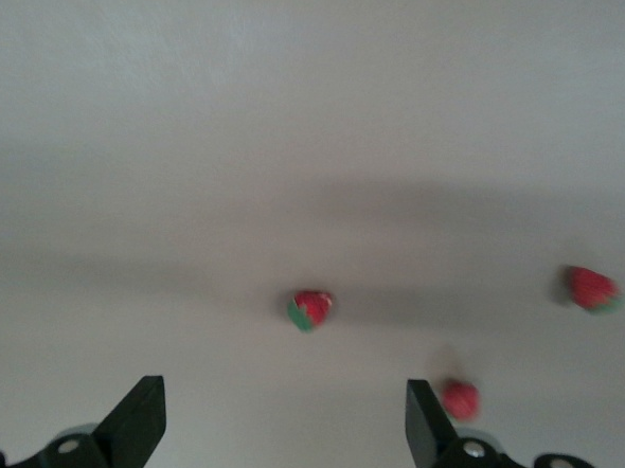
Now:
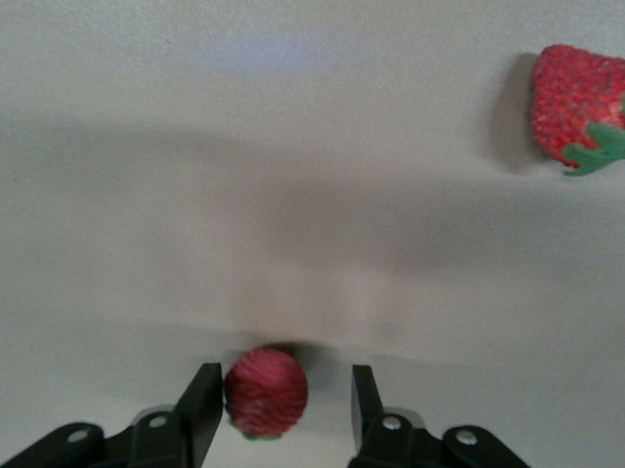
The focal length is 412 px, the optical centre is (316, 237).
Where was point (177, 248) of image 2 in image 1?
[422, 338]
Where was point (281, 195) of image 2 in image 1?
[468, 315]
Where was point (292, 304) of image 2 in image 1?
[469, 357]
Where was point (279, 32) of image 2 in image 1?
[472, 258]
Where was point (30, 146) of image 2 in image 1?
[366, 303]
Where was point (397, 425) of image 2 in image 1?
on the gripper
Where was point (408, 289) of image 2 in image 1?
[518, 348]
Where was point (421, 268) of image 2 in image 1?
[524, 339]
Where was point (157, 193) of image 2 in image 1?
[417, 317]
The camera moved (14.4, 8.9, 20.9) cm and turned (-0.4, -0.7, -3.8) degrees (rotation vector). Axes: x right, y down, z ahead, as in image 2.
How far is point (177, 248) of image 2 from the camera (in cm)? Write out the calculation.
In image 1: (422, 338)
Lens distortion: small
Corrected for the turn = (422, 338) rotated by (0.4, 0.7, 3.8) degrees = (420, 342)
Parallax in x = 420 - 177 = 243 px
Pixels from centre = 420 - 316 = 104 px
Depth = (focal length * move right - pixels from centre * move ahead) / parallax = (412 * 14.4 - 104 * 20.9) / 243 = (5932.8 - 2173.6) / 243 = 3759.2 / 243 = 15.5 cm
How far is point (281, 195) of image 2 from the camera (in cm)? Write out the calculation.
In image 1: (468, 315)
Lens distortion: small
Corrected for the turn = (468, 315) rotated by (0.4, 0.7, 3.8) degrees = (468, 322)
Parallax in x = 468 - 281 = 187 px
Pixels from centre = 468 - 316 = 152 px
Depth = (focal length * move right - pixels from centre * move ahead) / parallax = (412 * 14.4 - 152 * 20.9) / 187 = (5932.8 - 3176.8) / 187 = 2756 / 187 = 14.7 cm
